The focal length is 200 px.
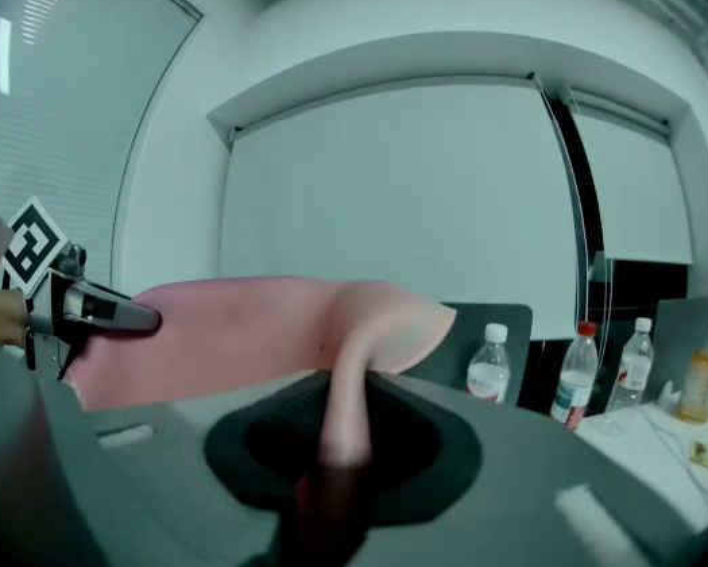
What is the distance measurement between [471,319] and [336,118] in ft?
2.40

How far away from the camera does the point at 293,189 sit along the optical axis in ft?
2.10

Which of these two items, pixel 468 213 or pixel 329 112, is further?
pixel 329 112

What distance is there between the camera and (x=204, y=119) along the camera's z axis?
606mm

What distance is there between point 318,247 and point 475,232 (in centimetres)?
44.9

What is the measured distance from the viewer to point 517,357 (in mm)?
286

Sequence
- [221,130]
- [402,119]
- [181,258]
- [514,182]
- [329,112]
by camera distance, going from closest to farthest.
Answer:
[514,182] → [402,119] → [329,112] → [181,258] → [221,130]

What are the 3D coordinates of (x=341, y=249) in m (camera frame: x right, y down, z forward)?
(-0.036, -0.102, 0.593)

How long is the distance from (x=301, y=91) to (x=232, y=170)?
447mm

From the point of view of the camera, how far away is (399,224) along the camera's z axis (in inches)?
21.13

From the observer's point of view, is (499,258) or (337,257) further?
(337,257)

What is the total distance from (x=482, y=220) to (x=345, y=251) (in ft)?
1.27

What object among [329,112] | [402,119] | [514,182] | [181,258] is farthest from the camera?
[181,258]

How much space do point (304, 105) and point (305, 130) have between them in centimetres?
13.1

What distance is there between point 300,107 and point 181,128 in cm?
49.8

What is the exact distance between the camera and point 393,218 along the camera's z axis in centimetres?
54.1

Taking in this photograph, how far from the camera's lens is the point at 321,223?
0.61 metres

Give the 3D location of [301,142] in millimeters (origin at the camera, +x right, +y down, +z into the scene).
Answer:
(-189, -508, 623)

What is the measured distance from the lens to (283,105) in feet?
2.07

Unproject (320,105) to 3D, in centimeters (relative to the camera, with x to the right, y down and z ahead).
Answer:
(-12.3, -65.7, 59.3)

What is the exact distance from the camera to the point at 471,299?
1.605ft

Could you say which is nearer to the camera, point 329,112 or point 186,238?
point 329,112

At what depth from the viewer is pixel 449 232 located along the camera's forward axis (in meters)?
0.50
